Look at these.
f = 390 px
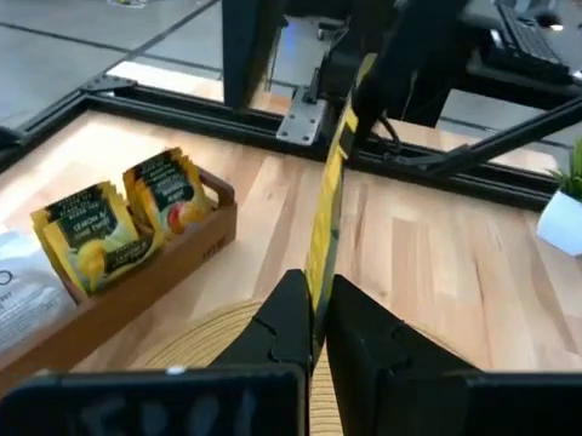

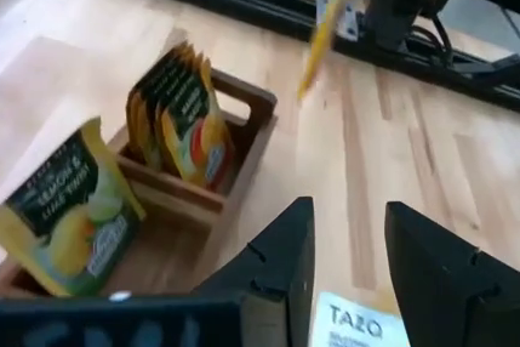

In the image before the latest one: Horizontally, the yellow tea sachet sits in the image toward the left.
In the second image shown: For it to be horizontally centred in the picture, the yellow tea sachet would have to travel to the right.
